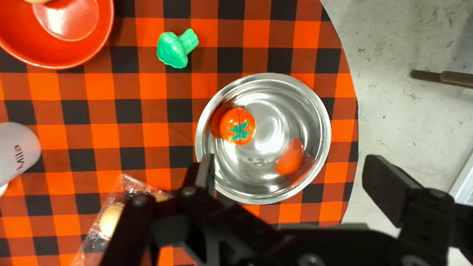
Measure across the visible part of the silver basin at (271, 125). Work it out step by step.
Actual span ~ 19.4 cm
Opposite edges: (229, 84), (299, 191)
Span in the image = sqrt((299 - 229)**2 + (191 - 84)**2) = 128 px
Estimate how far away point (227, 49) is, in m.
0.425
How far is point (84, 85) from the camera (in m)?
0.418
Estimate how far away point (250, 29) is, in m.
0.419
